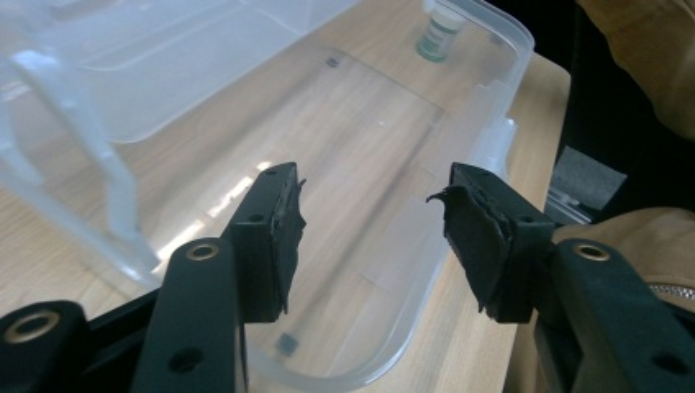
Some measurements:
Can you tell how much farther the camera is from the jar near column 438, row 30 than from the surface at column 386, row 90? Reply in plain English.
Answer:
Behind the surface at column 386, row 90, at a greater camera distance, sits the jar near column 438, row 30, by 58 mm.
Calculate the distance from the jar near column 438, row 30 to the surface at column 258, row 94. Reply in plain English.
Answer:
Taking depth into account, the jar near column 438, row 30 and the surface at column 258, row 94 are 241 mm apart.
Tell me how far it is between the surface at column 404, row 184 and the surface at column 322, row 218. Reply in plain English.
Answer:
In the real scene, the surface at column 404, row 184 and the surface at column 322, row 218 are separated by 81 mm, point to point.
How far is the surface at column 554, row 195 from the surface at column 386, row 90? Reply in plain English.
Answer:
The real-world distance between the surface at column 554, row 195 and the surface at column 386, row 90 is approximately 1222 mm.
Does the surface at column 554, row 195 appear deeper in the image than the surface at column 322, row 218? True or false?
Answer:
True.
Am I right that the surface at column 404, row 184 is closer to the camera than the surface at column 227, row 293, or not? True or false?
Answer:
False.
I'm wondering how far the surface at column 227, row 293 is from the surface at column 371, row 215. Reply in plain English.
Answer:
Between the surface at column 371, row 215 and the surface at column 227, row 293, the distance is 215 mm.
